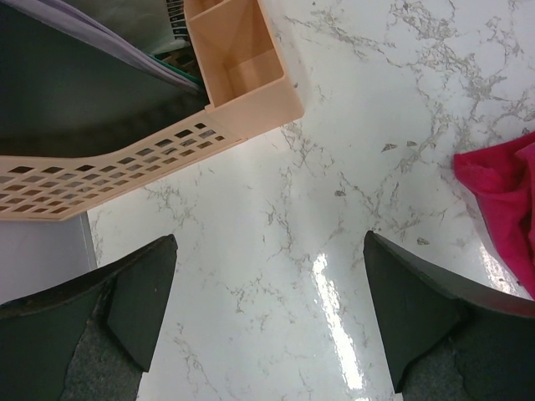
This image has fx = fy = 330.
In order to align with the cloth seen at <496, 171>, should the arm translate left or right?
Right

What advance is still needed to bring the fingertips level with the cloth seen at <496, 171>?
~10.7 cm

